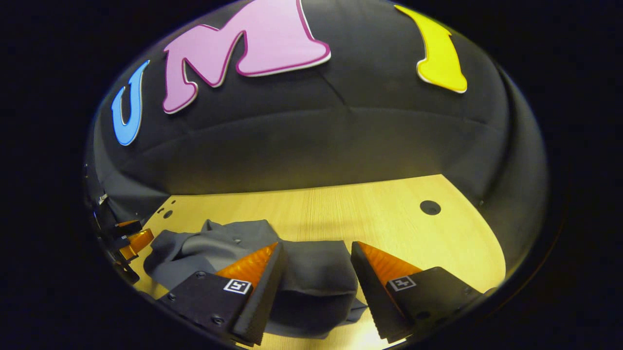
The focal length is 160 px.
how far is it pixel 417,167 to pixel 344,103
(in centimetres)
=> 27.9
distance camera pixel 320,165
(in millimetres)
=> 353
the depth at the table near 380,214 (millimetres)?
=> 297
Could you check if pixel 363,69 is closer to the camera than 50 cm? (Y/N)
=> Y
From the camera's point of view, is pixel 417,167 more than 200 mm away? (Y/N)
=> Y
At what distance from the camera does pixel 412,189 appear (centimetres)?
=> 34.1
